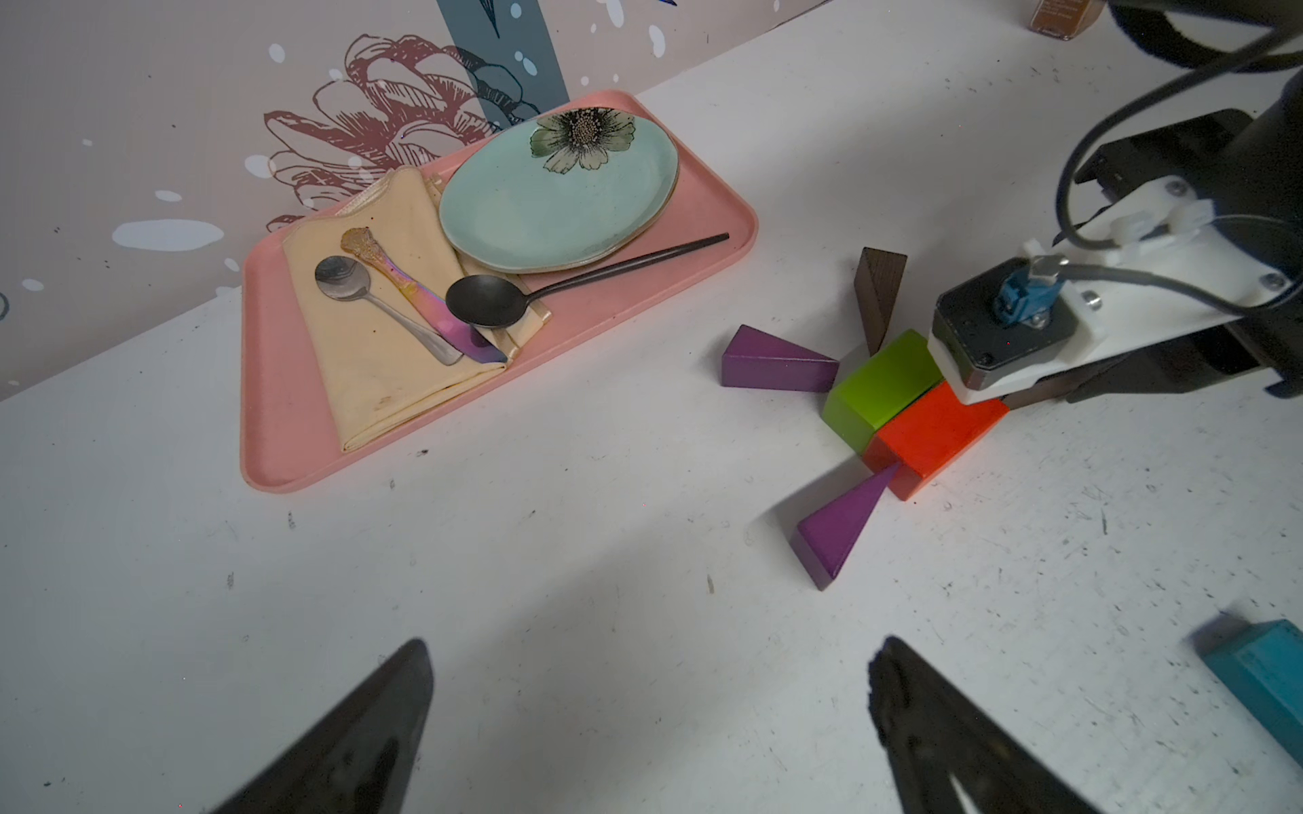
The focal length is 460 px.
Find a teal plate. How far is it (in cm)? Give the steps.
Position in the image: (567, 184)
Edges: (440, 221), (678, 161)
Span in pixels = √((678 - 440)² + (221 - 161)²) = 245 px
True span ≈ 19.6 cm
Distance = focal length · true span / span in pixels = 460 · 19.6 / 245 = 36.8 cm
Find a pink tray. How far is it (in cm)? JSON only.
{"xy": [292, 453], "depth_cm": 29.9}
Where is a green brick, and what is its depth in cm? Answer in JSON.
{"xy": [898, 374], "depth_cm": 23.9}
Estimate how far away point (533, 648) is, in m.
0.22
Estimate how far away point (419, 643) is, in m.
0.09
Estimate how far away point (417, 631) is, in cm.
23.5
